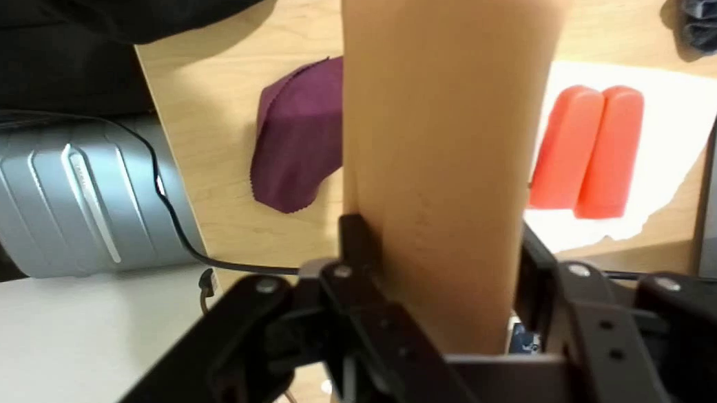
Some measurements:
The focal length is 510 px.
lens-to-case at (450, 123) distance: 12.0 cm
the point at (118, 254) camera depth: 106.2 cm
the point at (567, 105)–the case at (450, 123) distance: 32.7 cm
the point at (682, 40) z-depth: 41.1 cm
which nearer the point at (479, 95) vs the point at (234, 82): the point at (479, 95)
camera depth of the point at (299, 133): 37.0 cm
